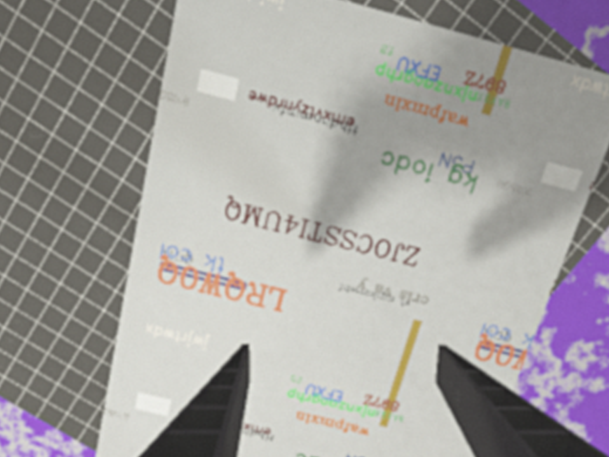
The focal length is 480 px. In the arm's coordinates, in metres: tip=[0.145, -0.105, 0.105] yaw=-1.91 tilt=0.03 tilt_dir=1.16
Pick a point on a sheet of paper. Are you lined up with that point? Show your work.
Sheet of paper: at (342, 248)
Where the gripper would land: (333, 300)
Offset right in the image: about 0.004 m
Offset up in the image: about 0.027 m
Image right, in the arm's axes = (cos(yaw), sin(yaw)) = (cos(-1.91), sin(-1.91)) = (-0.333, -0.943)
Image up, in the arm's axes = (-sin(yaw), cos(yaw)) = (0.943, -0.333)
Move = offset right * image right + offset up * image up = 0.004 * (-0.333, -0.943) + 0.027 * (0.943, -0.333) = (0.024, -0.013) m
New position = tip + move = (0.145, -0.105) + (0.024, -0.013) = (0.169, -0.118) m
Distance to move = sqrt(0.024^2 + (-0.013)^2) = 0.027 m
Lined up (within 0.02 m)? 0.027 >= 0.02, so no
